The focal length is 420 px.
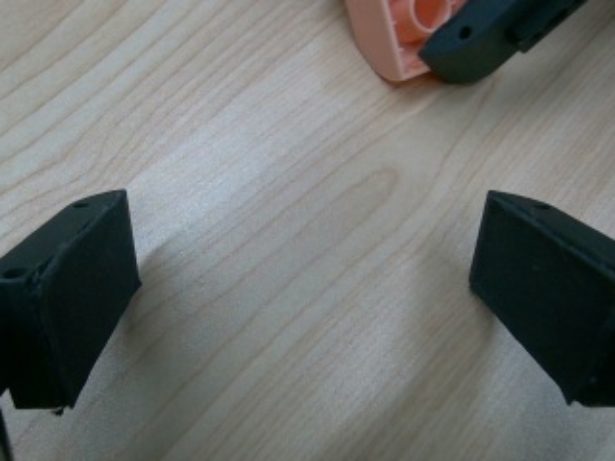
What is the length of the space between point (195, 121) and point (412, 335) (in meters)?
0.081

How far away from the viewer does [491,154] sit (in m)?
0.119

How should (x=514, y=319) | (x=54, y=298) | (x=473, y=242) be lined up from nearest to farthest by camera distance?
(x=54, y=298)
(x=514, y=319)
(x=473, y=242)

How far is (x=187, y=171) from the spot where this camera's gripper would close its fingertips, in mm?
32

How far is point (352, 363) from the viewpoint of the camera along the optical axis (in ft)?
0.308

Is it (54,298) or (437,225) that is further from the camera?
(437,225)

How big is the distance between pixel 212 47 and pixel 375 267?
0.085 m

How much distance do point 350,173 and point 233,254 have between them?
38 millimetres

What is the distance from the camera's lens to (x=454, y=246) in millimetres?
107

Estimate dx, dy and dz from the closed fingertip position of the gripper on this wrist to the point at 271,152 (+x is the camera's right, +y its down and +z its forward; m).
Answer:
(-0.007, -0.017, 0.007)

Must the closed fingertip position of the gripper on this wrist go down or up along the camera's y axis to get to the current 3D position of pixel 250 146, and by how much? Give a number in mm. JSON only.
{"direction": "up", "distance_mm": 19}

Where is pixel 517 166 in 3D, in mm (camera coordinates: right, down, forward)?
(58, -18, 118)

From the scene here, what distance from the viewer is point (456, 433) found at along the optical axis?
9.0cm

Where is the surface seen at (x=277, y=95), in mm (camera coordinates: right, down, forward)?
(-9, -40, 122)

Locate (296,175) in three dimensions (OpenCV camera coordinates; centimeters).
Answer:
(-0.3, -1.5, 11.2)

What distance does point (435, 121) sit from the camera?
122 mm

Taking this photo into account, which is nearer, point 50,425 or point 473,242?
point 50,425

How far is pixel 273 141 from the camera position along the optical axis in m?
0.116

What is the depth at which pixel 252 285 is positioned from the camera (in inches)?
3.91

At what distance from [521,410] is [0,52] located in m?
0.172

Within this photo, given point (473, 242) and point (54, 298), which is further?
point (473, 242)

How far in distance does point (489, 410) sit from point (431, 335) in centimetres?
1.9

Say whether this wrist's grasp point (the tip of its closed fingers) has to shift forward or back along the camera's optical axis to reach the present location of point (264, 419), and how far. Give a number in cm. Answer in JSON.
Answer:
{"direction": "back", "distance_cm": 2.0}

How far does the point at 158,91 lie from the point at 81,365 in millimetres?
85

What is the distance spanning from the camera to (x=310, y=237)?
0.105m

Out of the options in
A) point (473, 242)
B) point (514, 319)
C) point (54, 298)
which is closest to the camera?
point (54, 298)

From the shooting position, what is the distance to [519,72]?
5.22 inches
